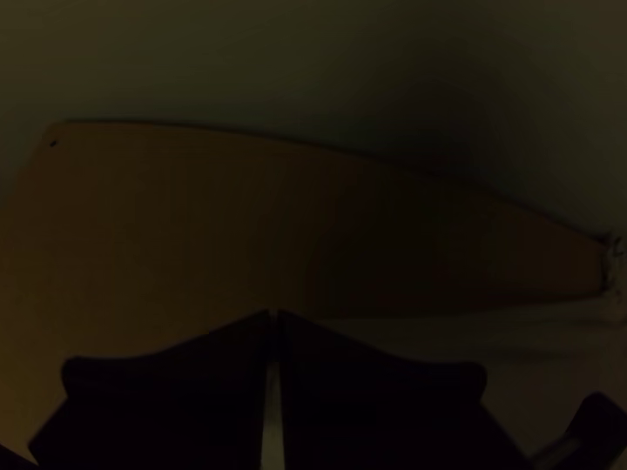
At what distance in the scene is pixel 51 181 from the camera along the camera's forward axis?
0.543 feet

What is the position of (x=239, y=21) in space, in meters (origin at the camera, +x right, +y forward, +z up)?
(-0.043, 0.155, 0.140)

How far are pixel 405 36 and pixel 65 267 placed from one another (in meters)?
0.268

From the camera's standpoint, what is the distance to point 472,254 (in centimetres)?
21.1

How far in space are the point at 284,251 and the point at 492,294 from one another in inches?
6.36

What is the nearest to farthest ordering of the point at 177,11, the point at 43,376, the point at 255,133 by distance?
the point at 43,376 < the point at 177,11 < the point at 255,133

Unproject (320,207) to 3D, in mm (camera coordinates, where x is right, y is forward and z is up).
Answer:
(5, 200, 18)

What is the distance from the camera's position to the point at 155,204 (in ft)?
0.580

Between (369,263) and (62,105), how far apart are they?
0.311m

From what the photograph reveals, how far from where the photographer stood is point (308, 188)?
205 mm

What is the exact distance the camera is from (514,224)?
23.9cm

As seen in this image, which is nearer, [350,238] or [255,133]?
[350,238]

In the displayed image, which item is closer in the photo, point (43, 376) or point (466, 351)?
point (43, 376)

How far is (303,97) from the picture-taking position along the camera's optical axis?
21.1cm

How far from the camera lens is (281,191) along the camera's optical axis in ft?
0.654

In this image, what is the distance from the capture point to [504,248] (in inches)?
8.75

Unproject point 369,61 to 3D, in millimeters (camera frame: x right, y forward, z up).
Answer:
(42, 180, 119)

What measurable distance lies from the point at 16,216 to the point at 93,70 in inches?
5.35

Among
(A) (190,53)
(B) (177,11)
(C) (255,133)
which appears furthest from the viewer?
(C) (255,133)

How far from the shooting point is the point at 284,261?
17.8 centimetres

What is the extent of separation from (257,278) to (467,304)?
146 mm

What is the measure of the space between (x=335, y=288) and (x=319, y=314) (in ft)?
0.063

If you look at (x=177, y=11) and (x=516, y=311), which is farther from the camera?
(x=516, y=311)
